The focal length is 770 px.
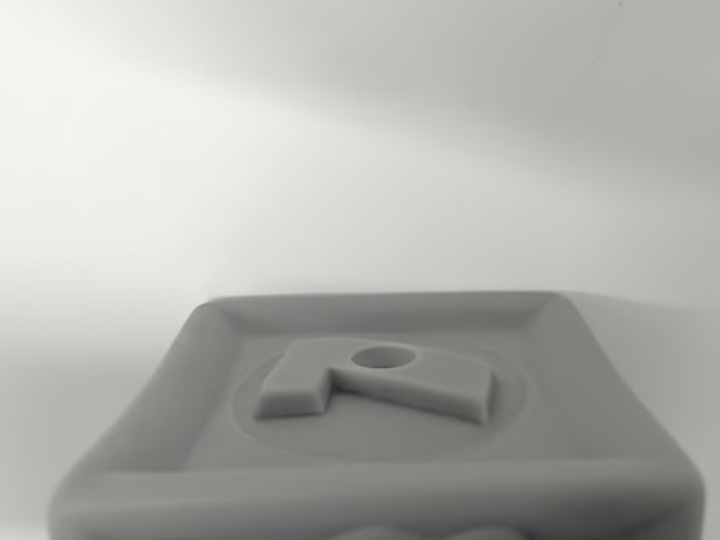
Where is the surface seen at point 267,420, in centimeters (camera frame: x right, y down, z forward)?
(-1.1, 1.8, 9.1)

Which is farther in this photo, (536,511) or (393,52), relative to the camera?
(393,52)

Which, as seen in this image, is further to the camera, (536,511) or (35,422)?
(35,422)

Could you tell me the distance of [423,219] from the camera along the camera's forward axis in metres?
0.108

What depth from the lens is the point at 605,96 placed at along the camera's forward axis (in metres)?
0.102

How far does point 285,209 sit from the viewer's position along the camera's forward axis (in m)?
0.109

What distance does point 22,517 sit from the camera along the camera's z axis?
0.125 m

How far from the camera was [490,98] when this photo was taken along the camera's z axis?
0.103 meters

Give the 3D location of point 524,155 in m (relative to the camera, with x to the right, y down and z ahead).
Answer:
(0.022, -0.016, 0.105)

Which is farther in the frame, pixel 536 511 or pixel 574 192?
pixel 574 192

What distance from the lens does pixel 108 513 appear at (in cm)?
7.2

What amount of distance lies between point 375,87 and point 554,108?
0.079 ft

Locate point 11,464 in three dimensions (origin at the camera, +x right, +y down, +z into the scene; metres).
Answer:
(-0.054, 0.030, 0.122)

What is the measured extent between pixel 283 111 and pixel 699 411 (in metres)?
0.074

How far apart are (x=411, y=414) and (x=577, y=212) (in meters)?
0.038

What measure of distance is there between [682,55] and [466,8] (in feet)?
0.095

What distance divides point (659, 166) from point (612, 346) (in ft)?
0.087

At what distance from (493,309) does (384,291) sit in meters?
0.016

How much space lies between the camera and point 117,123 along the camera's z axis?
0.355 ft

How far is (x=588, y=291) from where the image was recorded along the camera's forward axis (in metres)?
0.109

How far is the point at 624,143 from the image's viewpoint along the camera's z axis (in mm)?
103
